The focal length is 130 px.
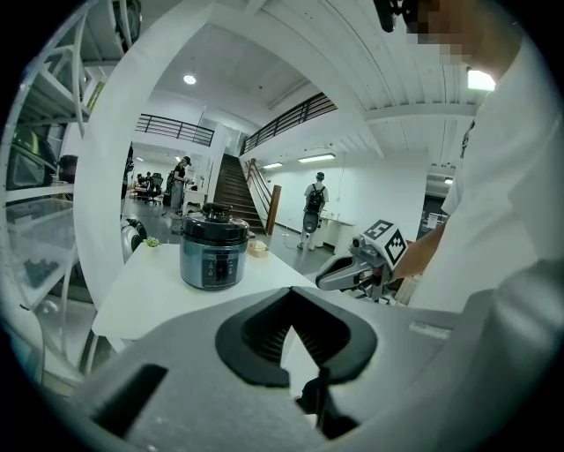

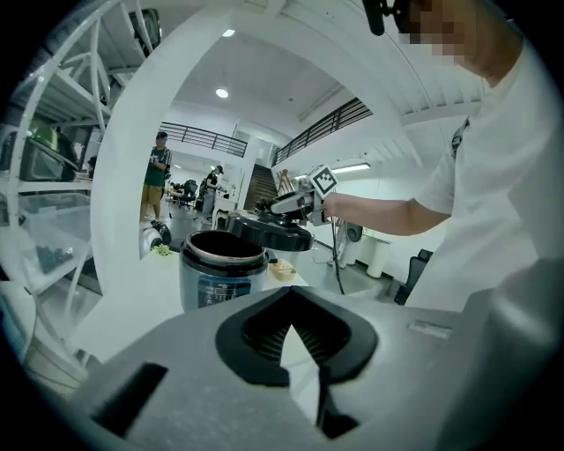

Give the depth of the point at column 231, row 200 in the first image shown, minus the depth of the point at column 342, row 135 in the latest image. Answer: 1.13 m
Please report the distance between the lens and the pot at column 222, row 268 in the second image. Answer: 0.25 m
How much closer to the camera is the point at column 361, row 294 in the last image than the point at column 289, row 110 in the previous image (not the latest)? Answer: 1.61 m
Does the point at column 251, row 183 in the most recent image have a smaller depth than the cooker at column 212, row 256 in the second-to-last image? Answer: nope
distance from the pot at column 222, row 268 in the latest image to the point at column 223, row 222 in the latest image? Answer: 3.13 m
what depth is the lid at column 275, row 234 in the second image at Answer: 0.26 m
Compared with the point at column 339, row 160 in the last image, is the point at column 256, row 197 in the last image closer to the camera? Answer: nope
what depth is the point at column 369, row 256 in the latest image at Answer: 2.74 m
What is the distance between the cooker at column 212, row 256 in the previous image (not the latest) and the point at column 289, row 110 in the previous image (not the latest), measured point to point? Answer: 4.51 m
